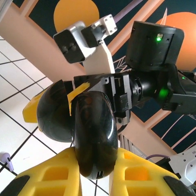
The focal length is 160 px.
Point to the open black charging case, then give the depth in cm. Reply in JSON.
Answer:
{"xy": [94, 134], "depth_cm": 6.5}

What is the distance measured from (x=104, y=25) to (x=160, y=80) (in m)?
0.12

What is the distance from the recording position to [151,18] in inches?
23.29

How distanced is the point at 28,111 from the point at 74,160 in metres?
0.13

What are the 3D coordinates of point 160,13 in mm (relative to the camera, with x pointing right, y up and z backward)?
(224, 303, -584)

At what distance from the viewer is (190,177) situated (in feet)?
1.26

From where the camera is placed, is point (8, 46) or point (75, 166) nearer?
point (75, 166)

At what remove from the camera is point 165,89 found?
246 mm

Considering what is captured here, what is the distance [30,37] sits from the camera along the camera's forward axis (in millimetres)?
650

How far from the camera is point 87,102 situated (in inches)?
2.96

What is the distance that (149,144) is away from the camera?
2.492 ft

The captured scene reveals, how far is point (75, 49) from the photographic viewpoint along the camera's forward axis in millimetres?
188

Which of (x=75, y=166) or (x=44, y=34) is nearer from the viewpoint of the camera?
(x=75, y=166)

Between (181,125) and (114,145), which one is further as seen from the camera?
(181,125)

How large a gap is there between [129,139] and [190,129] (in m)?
0.27

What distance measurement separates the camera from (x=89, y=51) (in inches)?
7.50

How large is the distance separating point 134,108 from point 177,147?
276mm

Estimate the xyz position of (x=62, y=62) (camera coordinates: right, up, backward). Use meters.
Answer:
(-0.150, 0.149, -0.672)
